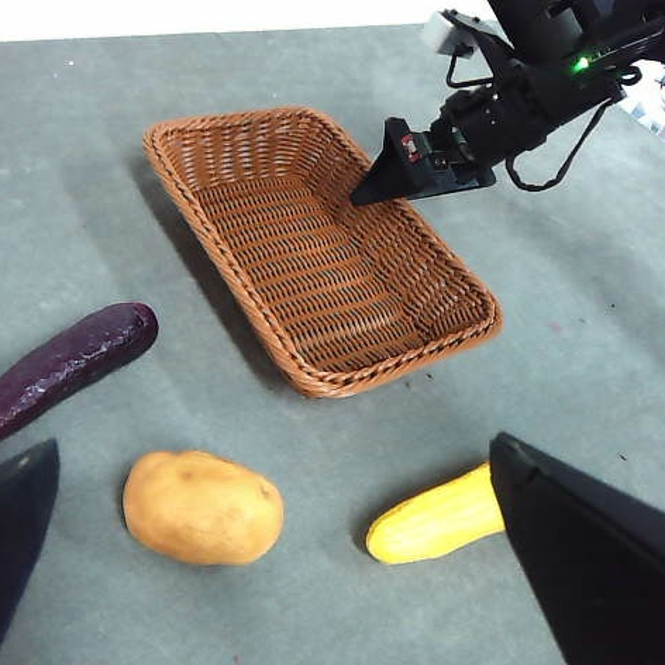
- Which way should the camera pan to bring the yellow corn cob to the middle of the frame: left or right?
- Right.
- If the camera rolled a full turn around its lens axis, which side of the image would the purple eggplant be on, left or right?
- Left.
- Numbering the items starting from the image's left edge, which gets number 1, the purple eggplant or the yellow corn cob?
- The purple eggplant.
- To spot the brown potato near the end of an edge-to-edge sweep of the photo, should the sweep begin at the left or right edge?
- Right.
